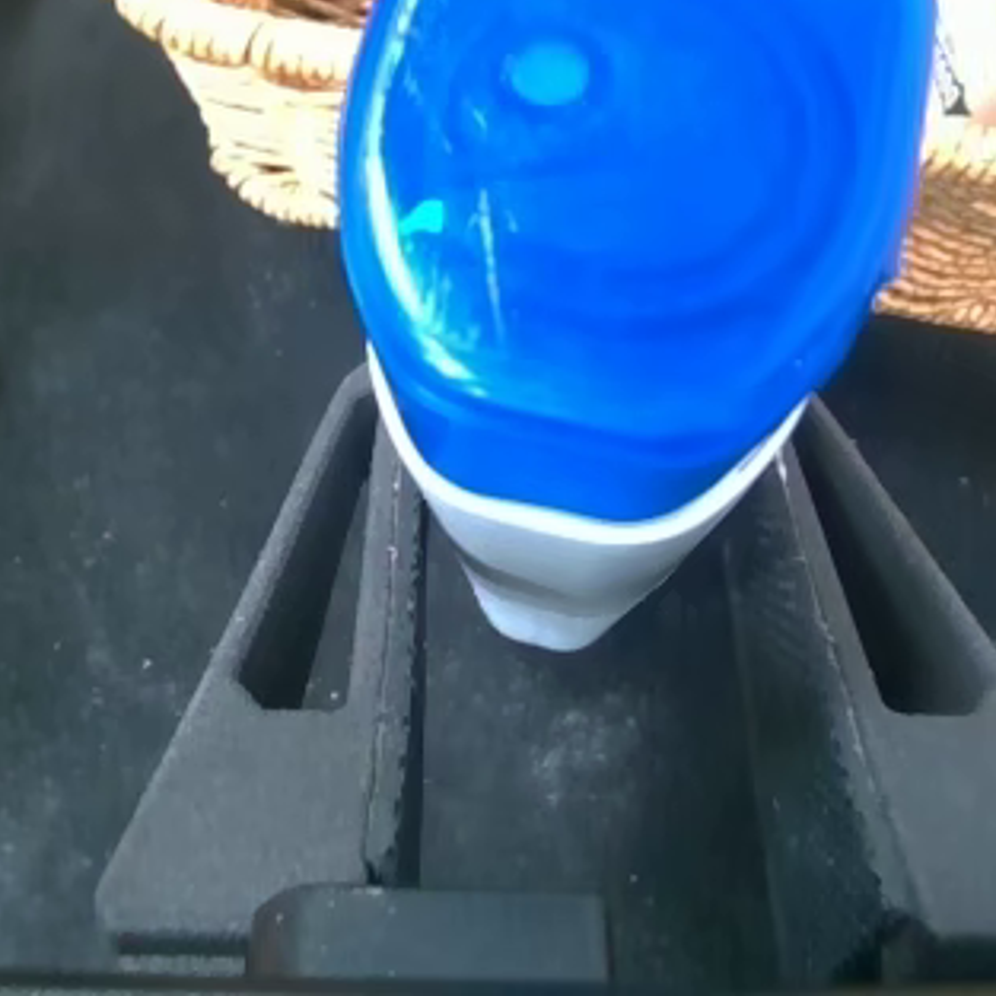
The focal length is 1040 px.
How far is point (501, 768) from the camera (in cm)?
20.2
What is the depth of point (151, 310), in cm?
23.1
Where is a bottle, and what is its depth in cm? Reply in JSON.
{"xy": [628, 202], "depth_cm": 5.6}
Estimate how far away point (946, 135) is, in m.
0.160
